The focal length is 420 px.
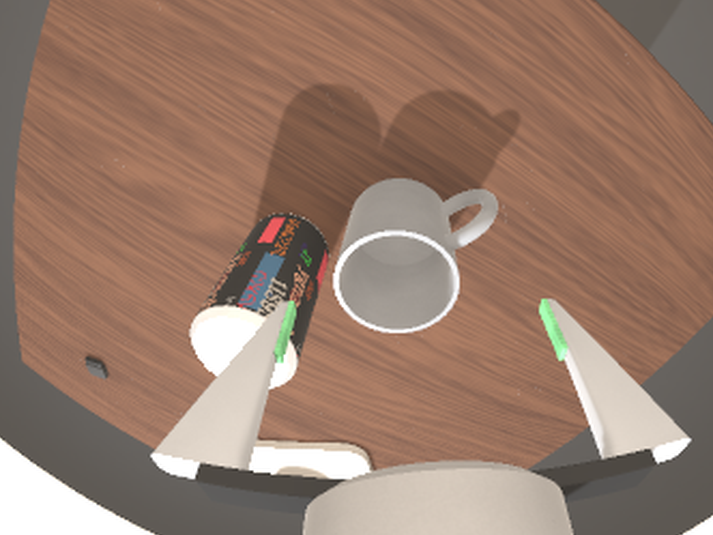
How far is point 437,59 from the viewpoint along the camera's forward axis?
24.2 centimetres

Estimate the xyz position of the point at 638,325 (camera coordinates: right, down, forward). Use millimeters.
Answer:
(273, 66, 344)

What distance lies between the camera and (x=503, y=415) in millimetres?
427

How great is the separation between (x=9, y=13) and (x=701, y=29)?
215.3 centimetres

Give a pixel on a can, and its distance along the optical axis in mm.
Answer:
[258,286], 236 mm

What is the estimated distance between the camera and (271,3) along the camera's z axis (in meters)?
0.232

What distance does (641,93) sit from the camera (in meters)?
0.231

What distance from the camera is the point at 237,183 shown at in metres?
0.308

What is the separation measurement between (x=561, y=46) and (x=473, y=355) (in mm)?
276

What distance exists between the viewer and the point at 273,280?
0.245 meters

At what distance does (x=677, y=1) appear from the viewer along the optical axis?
0.690 metres

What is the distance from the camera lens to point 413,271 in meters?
0.315

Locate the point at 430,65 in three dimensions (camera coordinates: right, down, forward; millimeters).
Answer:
(47, -130, 245)

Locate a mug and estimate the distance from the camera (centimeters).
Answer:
[404,267], 32.3 centimeters
